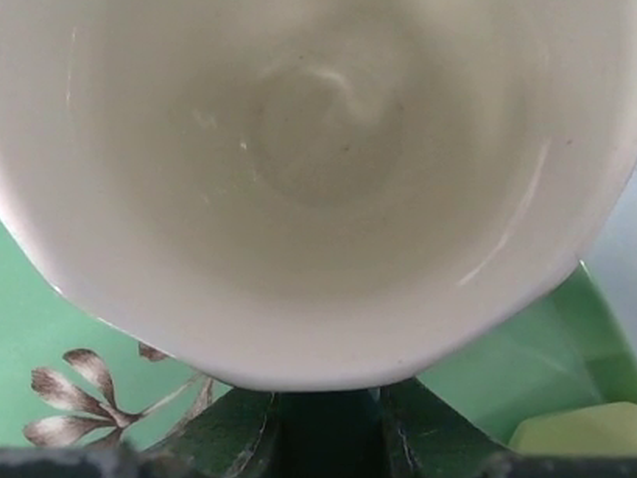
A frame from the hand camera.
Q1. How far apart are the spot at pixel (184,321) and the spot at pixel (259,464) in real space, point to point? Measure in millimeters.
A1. Just about 27 mm.

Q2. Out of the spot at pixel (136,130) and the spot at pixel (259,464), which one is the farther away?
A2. Looks like the spot at pixel (136,130).

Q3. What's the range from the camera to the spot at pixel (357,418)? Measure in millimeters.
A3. Around 110 mm.

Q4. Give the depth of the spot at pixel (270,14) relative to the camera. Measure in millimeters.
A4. Maybe 123 mm.

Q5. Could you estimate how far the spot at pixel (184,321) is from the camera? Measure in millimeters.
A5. Somewhere near 91 mm.

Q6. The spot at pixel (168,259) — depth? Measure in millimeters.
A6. 98 mm or so.

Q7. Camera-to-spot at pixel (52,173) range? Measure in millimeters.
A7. That's 90 mm.

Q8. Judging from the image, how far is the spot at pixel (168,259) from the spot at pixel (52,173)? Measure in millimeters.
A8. Estimated: 21 mm.

